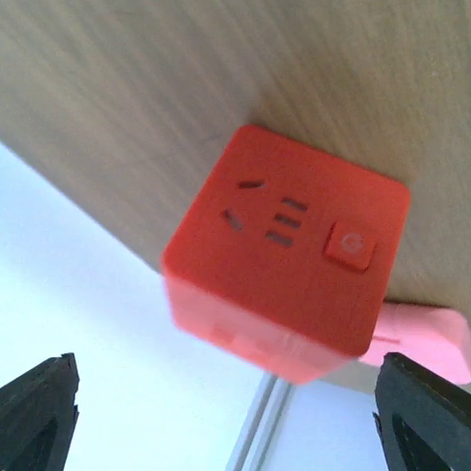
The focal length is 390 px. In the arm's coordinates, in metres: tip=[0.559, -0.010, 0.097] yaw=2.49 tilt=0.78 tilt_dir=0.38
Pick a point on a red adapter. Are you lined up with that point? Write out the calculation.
Red adapter: pixel (279, 255)
Spot straight below the gripper: (251, 322)
Offset right in the picture ≈ -0.001 m
Offset up in the picture ≈ 0.006 m
Picture right, in the arm's axes = (cos(yaw), sin(yaw)) = (cos(2.49), sin(2.49)) = (-0.795, 0.606)
Picture up, in the arm's axes = (-sin(yaw), cos(yaw)) = (-0.606, -0.795)
Move = offset right · picture right + offset up · picture up = -0.001 · (-0.795, 0.606) + 0.006 · (-0.606, -0.795) = (-0.003, -0.005) m
Goal = tip + move = (0.559, -0.010) + (-0.003, -0.005) = (0.556, -0.015) m
Distance to move = √((-0.003)² + (-0.005)²) = 0.006 m
Lined up (within 0.02 m)? 0.006 < 0.02, so yes
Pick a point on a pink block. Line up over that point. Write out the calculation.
Pink block: pixel (434, 336)
Spot straight below the gripper: (251, 322)
Offset right in the picture ≈ 0.069 m
Offset up in the picture ≈ -0.066 m
Picture right, in the arm's axes = (cos(yaw), sin(yaw)) = (cos(2.49), sin(2.49)) = (-0.795, 0.606)
Picture up, in the arm's axes = (-sin(yaw), cos(yaw)) = (-0.606, -0.795)
Move = offset right · picture right + offset up · picture up = 0.069 · (-0.795, 0.606) + (-0.066) · (-0.606, -0.795) = (-0.015, 0.094) m
Goal = tip + move = (0.559, -0.010) + (-0.015, 0.094) = (0.544, 0.084) m
Distance to move = √((-0.015)² + 0.094²) = 0.095 m
Lined up before the move (within 0.02 m)? 0.095 ≥ 0.02, so no
